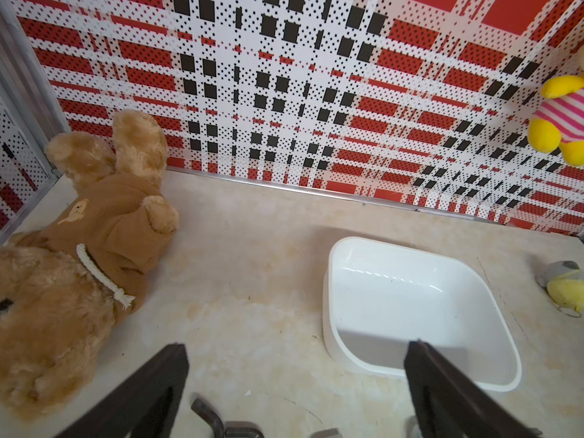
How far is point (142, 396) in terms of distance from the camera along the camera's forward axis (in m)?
0.073

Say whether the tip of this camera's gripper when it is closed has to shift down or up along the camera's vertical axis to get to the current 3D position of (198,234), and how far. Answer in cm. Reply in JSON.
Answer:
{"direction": "up", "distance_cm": 2.7}

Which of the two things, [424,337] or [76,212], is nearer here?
[76,212]

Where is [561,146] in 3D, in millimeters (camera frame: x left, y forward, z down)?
(-410, 366, -104)

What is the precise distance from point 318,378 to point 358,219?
0.279 meters

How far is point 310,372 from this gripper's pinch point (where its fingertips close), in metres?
0.246

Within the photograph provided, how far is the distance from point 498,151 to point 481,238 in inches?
6.95

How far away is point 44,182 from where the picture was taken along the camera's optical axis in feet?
1.436

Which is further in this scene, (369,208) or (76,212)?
(369,208)

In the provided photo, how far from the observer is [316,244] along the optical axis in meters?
0.428

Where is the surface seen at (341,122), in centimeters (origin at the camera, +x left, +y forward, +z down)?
(-8.9, 44.2, -16.4)

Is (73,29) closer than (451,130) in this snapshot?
Yes

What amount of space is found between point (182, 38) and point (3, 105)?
26.9cm

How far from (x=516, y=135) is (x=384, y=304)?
0.403 metres

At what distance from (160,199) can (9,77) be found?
29.8 centimetres

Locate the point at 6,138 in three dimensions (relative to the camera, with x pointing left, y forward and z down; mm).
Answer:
(420, 364, -111)

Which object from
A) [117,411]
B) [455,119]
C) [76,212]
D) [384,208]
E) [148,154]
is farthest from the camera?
[384,208]

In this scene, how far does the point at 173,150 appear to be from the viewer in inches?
18.62

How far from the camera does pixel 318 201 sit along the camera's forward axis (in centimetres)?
49.7

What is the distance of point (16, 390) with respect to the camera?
0.191 metres

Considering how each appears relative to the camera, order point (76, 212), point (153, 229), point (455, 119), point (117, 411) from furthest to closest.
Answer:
1. point (455, 119)
2. point (76, 212)
3. point (153, 229)
4. point (117, 411)

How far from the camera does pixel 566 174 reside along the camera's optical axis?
0.528m

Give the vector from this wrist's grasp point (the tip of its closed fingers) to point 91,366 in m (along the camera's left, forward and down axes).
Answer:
(0.178, 0.124, 0.072)

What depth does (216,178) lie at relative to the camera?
46.8 cm

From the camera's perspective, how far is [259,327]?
323mm

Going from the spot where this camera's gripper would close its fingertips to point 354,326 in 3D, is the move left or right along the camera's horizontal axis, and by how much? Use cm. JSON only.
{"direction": "right", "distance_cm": 8.8}

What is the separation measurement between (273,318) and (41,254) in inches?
9.78
